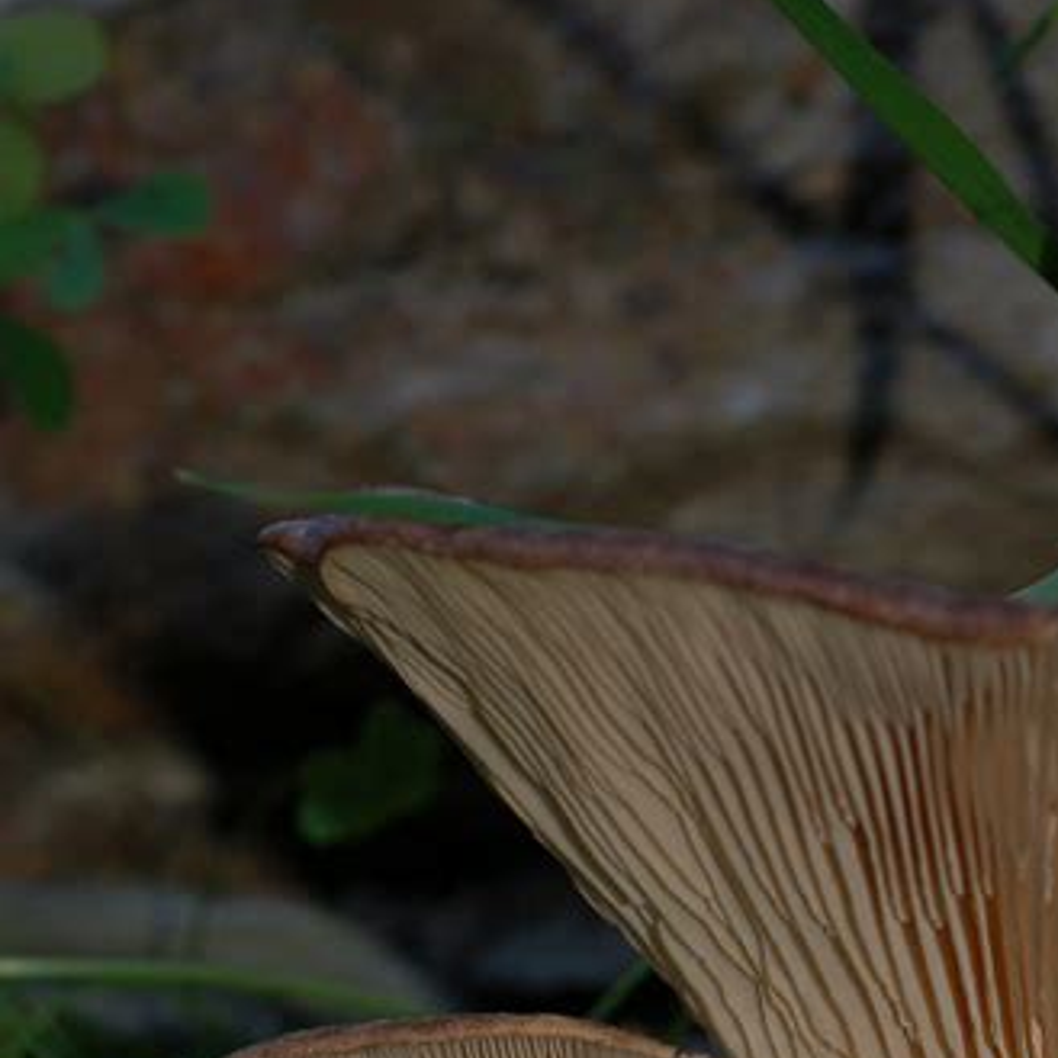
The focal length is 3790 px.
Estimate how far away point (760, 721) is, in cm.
23.0
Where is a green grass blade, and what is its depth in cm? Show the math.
Position in the image: (374, 503)
Edge pixels: (175, 477), (590, 525)
Size in pixels = √((590 - 175)² + (525 - 477)²) = 418 px
Physical size ≈ 2.9 cm
Distance = focal length × physical size / size in pixels = 3790 × 2.9 / 418 = 26.3 cm
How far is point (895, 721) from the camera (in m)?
0.227
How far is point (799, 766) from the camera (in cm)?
23.4
